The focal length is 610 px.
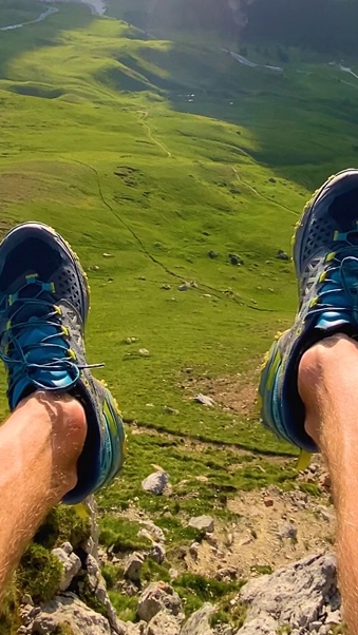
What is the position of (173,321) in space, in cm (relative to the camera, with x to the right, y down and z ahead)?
(-35, 1, 4316)

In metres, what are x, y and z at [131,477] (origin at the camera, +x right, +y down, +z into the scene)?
(-1.28, 4.14, 18.00)

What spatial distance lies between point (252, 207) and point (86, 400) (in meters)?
70.5

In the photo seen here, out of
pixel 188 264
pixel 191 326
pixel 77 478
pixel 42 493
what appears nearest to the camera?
pixel 42 493

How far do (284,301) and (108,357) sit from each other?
80.9 ft

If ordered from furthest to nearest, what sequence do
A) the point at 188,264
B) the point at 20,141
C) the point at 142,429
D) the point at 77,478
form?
the point at 20,141, the point at 188,264, the point at 142,429, the point at 77,478

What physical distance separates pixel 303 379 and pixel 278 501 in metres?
11.7

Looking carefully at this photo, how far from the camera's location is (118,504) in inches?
616

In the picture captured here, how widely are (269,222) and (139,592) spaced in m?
62.9

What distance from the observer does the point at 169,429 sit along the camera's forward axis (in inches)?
950

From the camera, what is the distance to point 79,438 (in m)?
6.87

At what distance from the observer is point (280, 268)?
61.3 m

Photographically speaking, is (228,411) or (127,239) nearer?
(228,411)

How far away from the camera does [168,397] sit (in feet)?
93.3

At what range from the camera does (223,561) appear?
551 inches

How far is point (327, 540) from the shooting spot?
15.7 m

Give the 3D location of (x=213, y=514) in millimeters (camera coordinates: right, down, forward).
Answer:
(853, 4561, 16163)

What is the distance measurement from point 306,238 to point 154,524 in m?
7.80

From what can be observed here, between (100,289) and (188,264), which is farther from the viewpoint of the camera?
(188,264)

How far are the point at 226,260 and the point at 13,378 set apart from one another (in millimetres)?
54148

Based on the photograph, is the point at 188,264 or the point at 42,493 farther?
the point at 188,264

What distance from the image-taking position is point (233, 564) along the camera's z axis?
1403cm

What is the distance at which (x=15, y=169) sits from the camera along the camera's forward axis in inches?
2533
